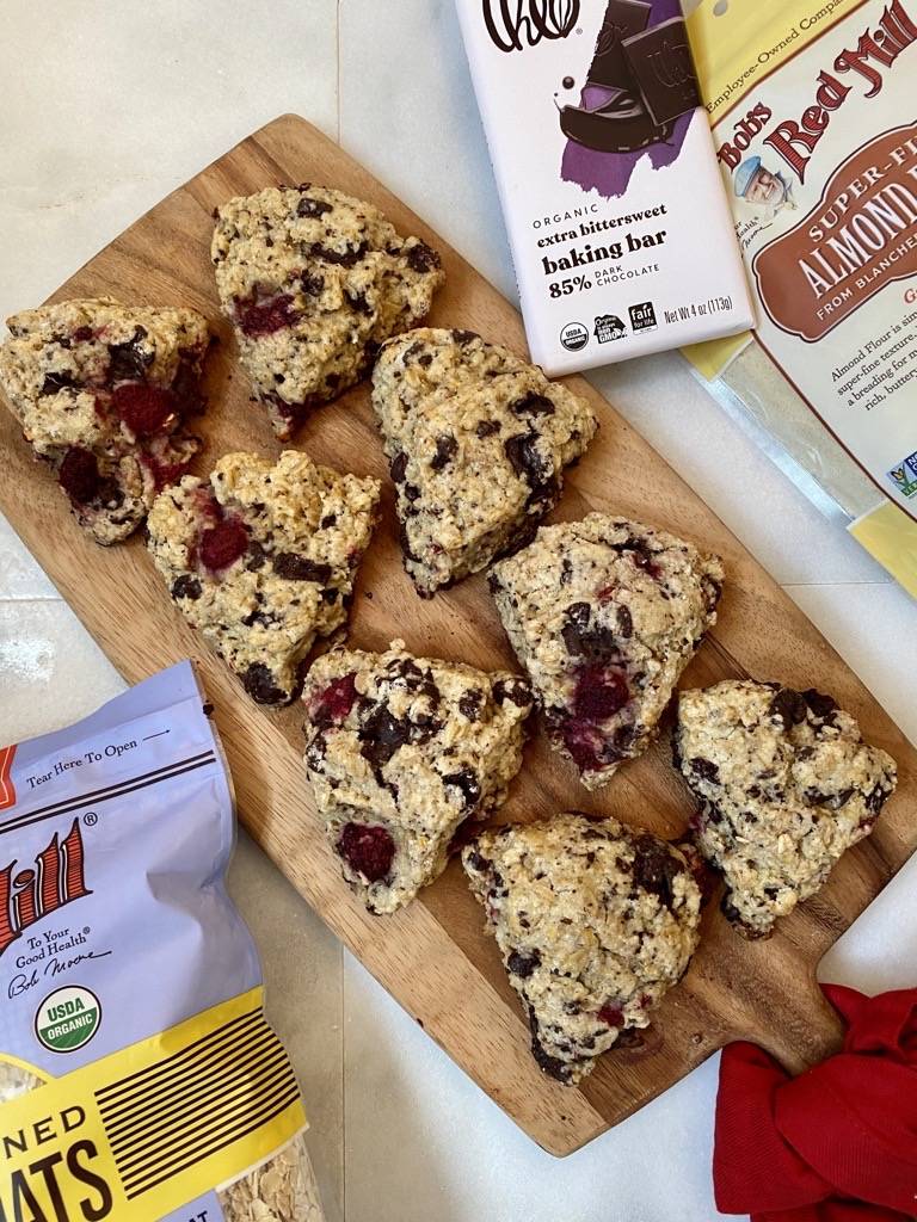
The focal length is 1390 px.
What's the camera's distance to the dark chocolate chunk located at (x=656, y=868) (mm)? A rough figure will do. Just the number.
479
Distance of the chocolate chip scone located at (x=406, y=760) from the lens (mm)? A rough figure will do. Just the number.
475
the camera and the spot at pixel (x=337, y=563) less than 200 mm apart? Yes or no?
no
Find the depth of the spot at pixel (x=202, y=895). (in mm) A rough figure will do. Just the number.
487
Please tell me the depth of the spot at pixel (x=546, y=43) as seen from the camera. (in mm) A rough figure will do. Just the number.
514
